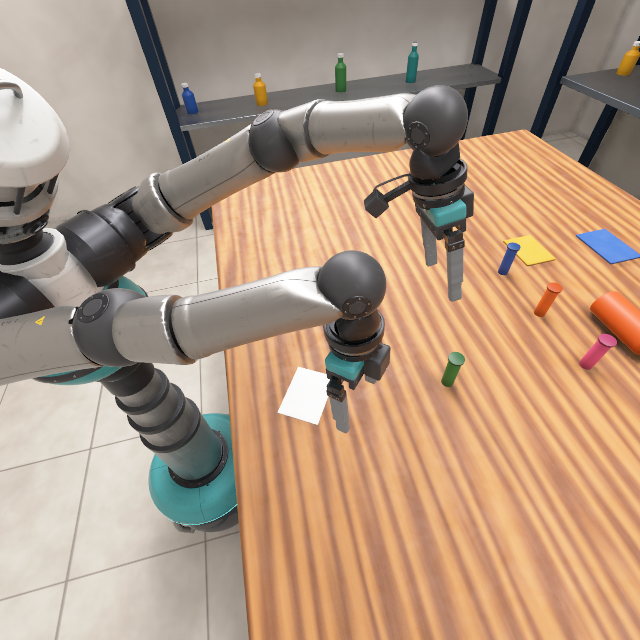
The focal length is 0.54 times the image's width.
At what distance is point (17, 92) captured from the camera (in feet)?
1.150

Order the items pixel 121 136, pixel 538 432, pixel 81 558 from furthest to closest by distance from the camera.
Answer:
pixel 121 136 > pixel 81 558 > pixel 538 432

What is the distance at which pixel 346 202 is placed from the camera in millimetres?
1276

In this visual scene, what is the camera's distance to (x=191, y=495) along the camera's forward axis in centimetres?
109.6

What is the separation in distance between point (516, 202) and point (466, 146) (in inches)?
17.49

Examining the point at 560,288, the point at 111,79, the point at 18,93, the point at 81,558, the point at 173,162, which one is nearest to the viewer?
the point at 18,93

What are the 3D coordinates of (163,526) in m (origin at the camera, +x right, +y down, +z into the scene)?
(-0.611, 0.807, 1.403)

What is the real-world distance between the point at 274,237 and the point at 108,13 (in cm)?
212.2

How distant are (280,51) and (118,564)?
2.999 metres

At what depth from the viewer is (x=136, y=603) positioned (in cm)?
124.9

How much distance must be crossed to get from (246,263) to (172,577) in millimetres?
1159

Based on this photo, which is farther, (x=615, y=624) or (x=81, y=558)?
(x=81, y=558)

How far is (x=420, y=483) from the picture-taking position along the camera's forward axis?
64.8 cm

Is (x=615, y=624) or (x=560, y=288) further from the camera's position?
(x=560, y=288)

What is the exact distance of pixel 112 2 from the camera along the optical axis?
2090mm

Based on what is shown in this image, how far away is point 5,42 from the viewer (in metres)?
2.103

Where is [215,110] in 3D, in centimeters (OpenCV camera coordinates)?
(-67.5, -135.3, 231.9)

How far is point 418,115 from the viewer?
37.8 centimetres

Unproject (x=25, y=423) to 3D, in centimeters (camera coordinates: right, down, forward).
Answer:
(-141.8, 49.8, 173.0)

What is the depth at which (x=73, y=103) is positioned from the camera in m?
2.387

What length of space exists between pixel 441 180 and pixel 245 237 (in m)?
0.848

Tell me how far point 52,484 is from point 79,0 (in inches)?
102.03

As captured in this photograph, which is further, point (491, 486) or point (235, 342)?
point (491, 486)
